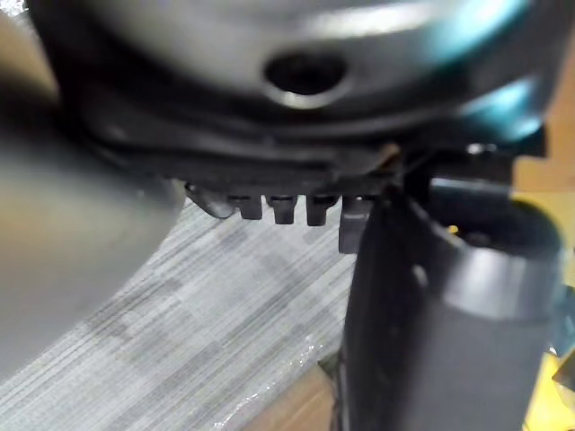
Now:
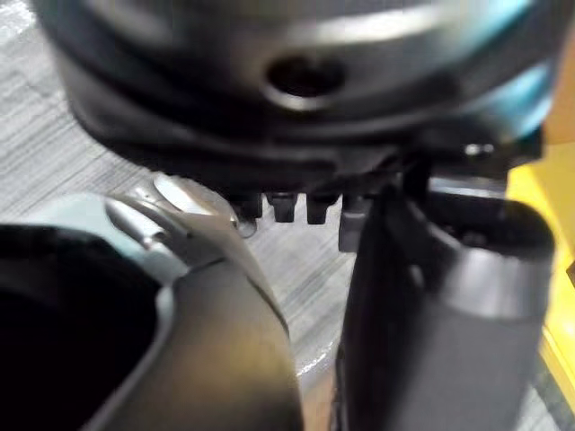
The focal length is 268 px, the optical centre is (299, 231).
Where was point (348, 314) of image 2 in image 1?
on the gripper
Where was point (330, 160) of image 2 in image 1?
on the gripper
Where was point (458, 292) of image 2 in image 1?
moved
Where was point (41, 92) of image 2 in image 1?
hidden
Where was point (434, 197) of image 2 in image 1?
on the gripper
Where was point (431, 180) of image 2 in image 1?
on the gripper
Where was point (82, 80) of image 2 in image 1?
moved
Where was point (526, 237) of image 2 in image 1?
on the gripper
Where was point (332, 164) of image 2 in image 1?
on the gripper
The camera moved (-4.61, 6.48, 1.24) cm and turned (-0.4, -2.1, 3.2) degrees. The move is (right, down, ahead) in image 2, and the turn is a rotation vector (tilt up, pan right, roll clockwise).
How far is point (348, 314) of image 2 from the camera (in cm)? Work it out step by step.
Same point in image 1: it moves with the camera, so can't triangulate
Depth ≈ 6.1 cm
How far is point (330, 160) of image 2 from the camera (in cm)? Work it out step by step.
Same point in image 1: it moves with the camera, so can't triangulate
Depth ≈ 4.9 cm
